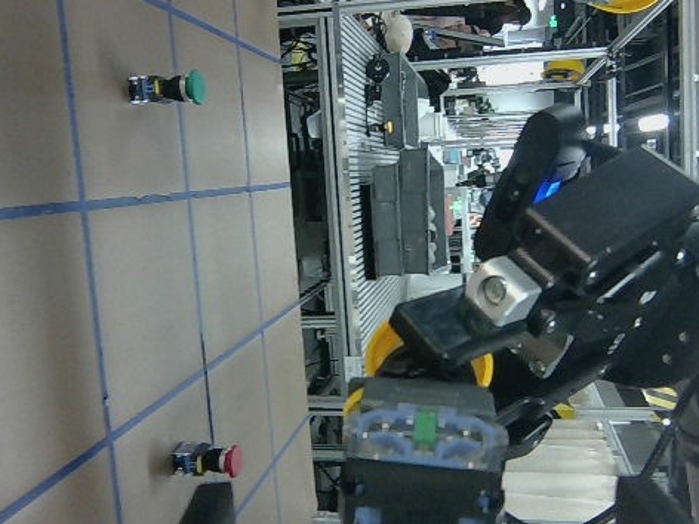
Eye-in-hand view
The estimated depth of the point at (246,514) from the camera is 1.089 m.
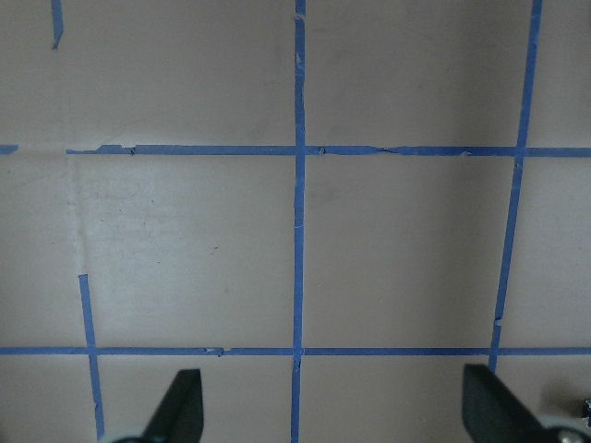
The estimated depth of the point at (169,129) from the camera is 0.457 m.
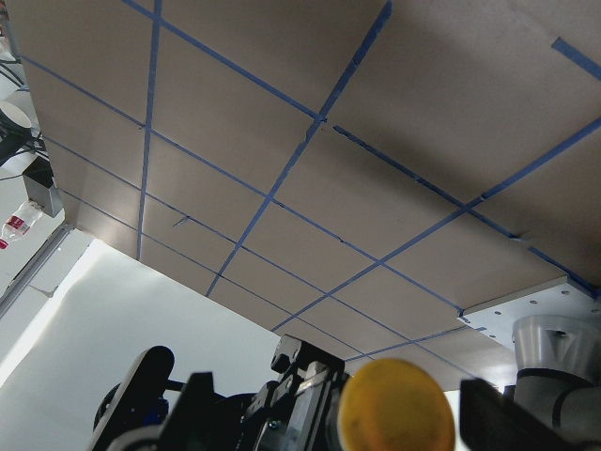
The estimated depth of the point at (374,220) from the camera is 0.720 m.
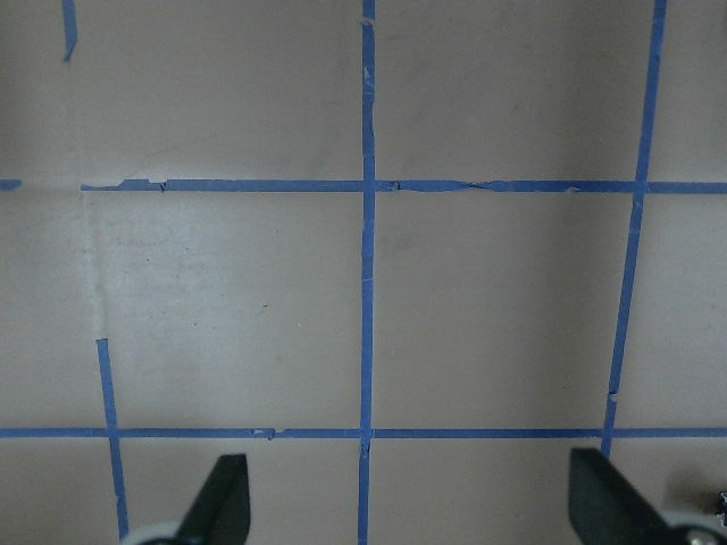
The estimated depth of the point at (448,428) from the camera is 0.521 m.
